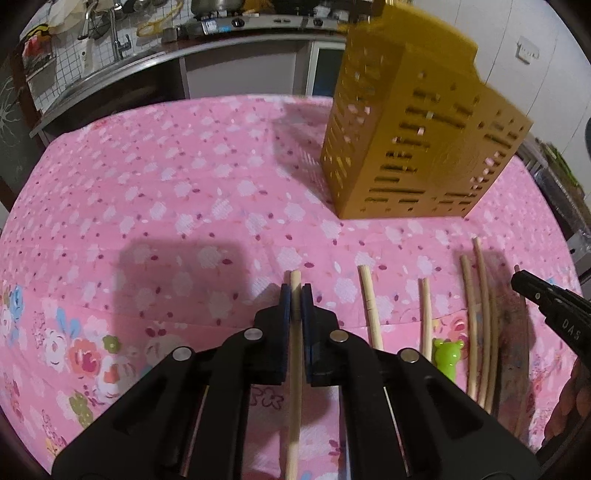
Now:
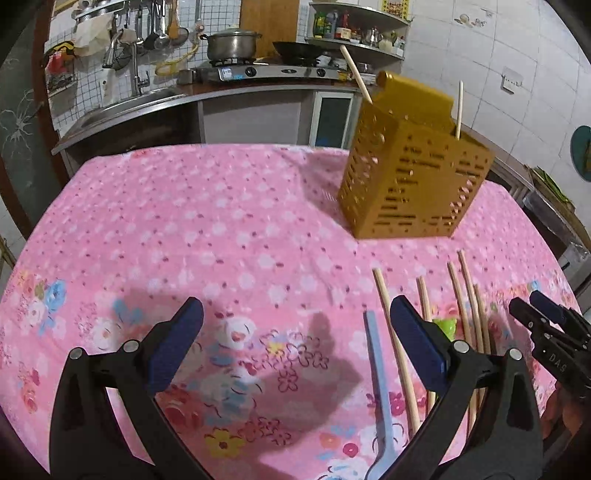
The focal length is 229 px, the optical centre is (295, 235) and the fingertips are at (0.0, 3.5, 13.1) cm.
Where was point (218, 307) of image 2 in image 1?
[149, 321]
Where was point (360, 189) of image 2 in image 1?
[345, 149]
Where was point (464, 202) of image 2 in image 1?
[488, 178]
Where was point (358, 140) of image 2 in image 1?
[343, 81]
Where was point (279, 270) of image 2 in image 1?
[225, 269]
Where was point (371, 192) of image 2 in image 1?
[360, 154]
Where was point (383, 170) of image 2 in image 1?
[378, 123]
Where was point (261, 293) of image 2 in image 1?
[200, 303]
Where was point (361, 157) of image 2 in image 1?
[347, 106]
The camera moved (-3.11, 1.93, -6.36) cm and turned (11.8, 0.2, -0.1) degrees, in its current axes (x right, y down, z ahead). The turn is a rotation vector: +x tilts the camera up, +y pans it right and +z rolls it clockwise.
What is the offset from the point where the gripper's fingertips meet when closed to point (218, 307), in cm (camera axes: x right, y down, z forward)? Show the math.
Match in image 1: (149, 321)
Lens distortion: too large to triangulate
Depth ≈ 16.3 cm
Right of the camera ≈ -5.9 cm
Down from the camera ≈ 5.5 cm
From the fingertips = (right, down, depth) − fingertips = (-5.9, 5.5, 16.3) − (0.0, 3.5, 13.1) = (-5.9, 2.0, 3.2) cm
Between the fingers? no
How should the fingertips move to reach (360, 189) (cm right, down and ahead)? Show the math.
Match in image 1: (345, 149)
Lens distortion: too large to triangulate
Depth ≈ 21.8 cm
Right of the camera ≈ 6.5 cm
Down from the camera ≈ -4.6 cm
From the fingertips = (right, down, depth) − fingertips = (6.5, -4.6, 21.8) − (0.0, 3.5, 13.1) = (6.5, -8.1, 8.7) cm
Between the fingers? no
